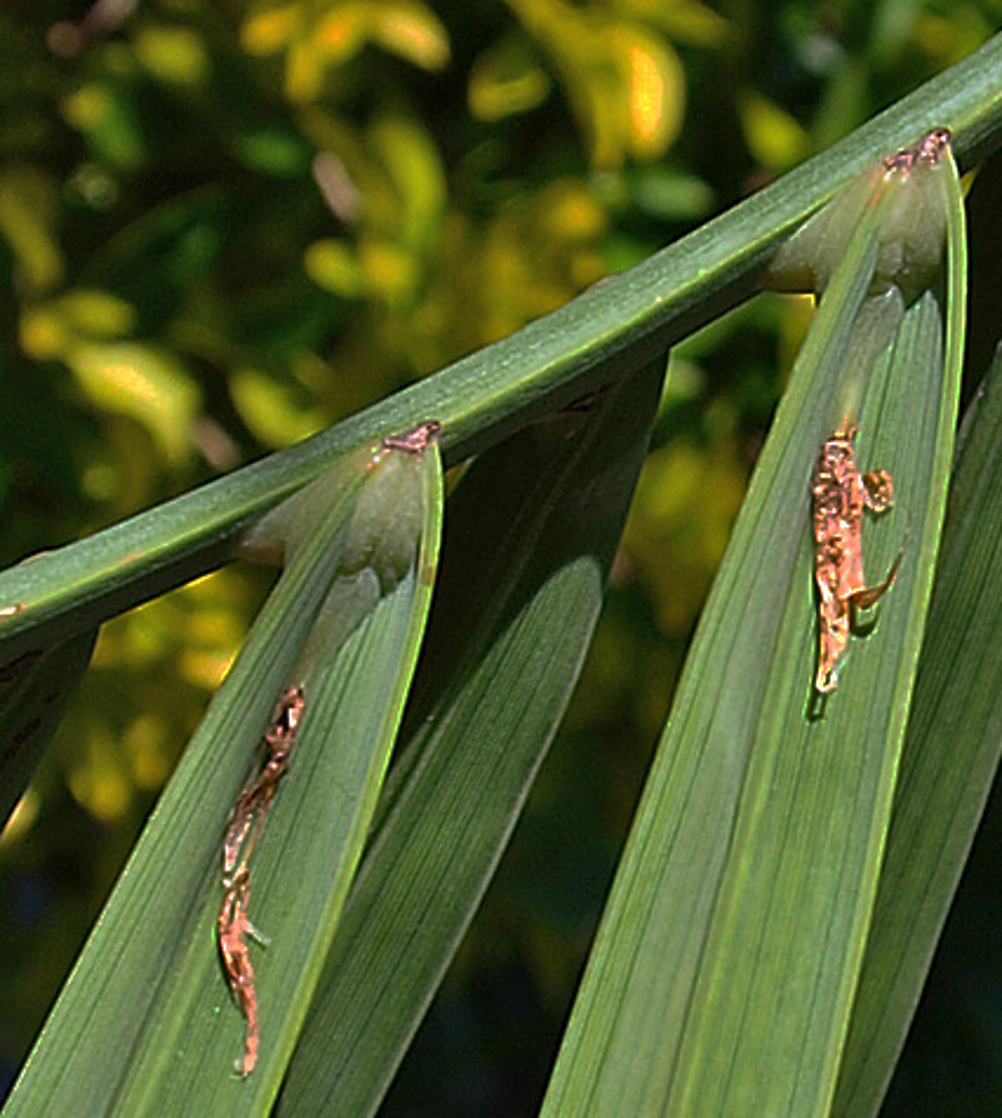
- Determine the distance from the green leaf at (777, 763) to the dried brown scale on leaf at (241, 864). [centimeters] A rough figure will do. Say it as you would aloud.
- Five centimetres.
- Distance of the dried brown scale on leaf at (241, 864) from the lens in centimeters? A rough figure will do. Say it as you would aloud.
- Twenty-one centimetres.
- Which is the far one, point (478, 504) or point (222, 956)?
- Point (478, 504).
